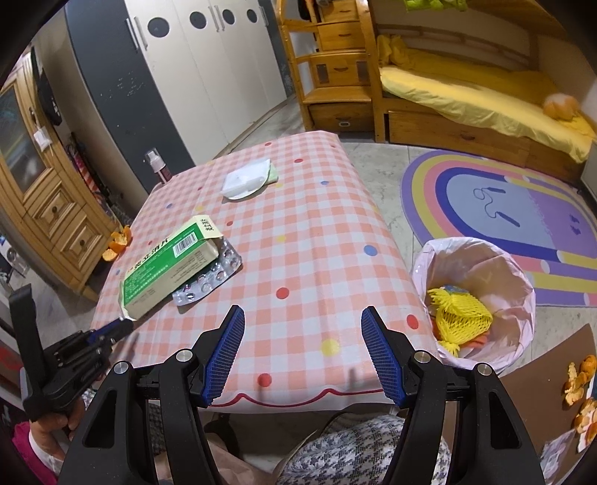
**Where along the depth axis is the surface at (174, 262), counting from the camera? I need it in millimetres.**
228 mm

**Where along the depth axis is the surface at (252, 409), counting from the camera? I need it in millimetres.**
161 mm

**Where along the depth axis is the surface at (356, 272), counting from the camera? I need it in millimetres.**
212 mm

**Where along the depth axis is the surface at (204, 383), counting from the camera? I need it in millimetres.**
63 mm

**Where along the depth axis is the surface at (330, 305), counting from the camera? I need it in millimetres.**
196 mm

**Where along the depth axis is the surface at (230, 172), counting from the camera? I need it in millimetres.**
405 mm

